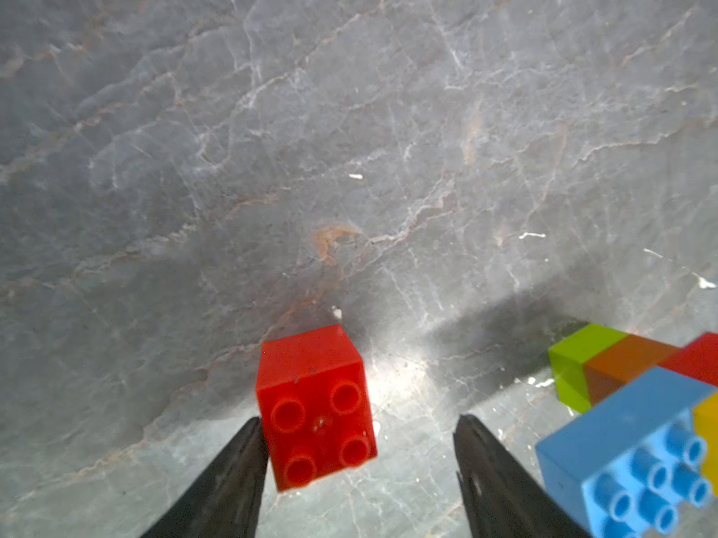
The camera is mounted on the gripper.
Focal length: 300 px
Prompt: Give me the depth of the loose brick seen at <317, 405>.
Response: Its depth is about 87 mm.

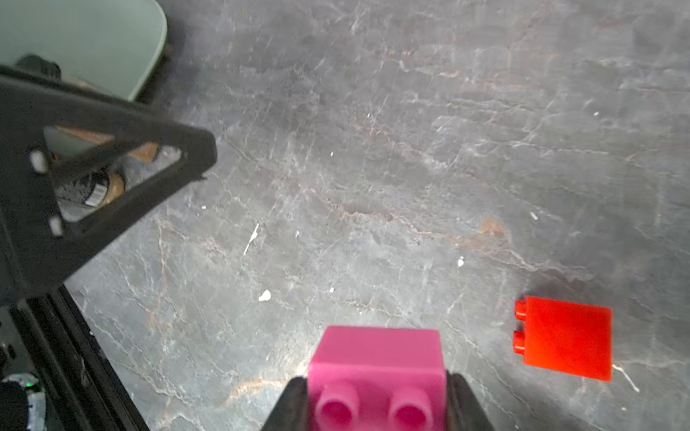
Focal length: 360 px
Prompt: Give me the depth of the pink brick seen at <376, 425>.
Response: Its depth is about 82 mm.

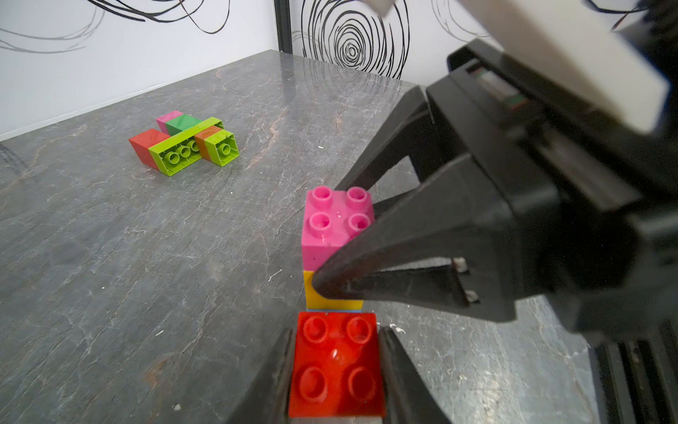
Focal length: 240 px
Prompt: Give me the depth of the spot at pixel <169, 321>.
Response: Its depth is about 185 mm.

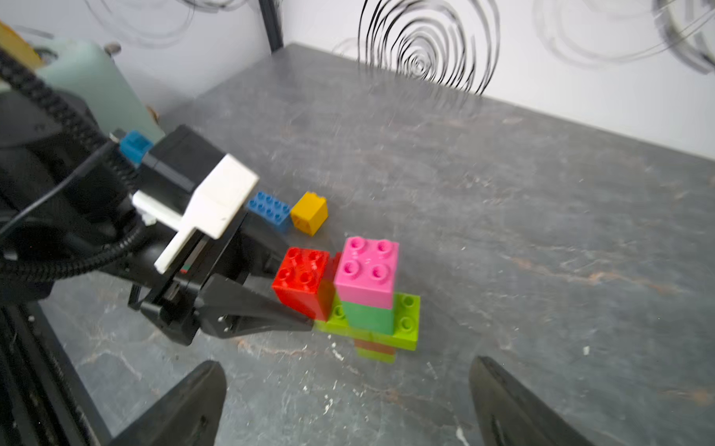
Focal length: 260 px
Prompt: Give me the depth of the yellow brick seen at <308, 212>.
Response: Its depth is about 338 mm.

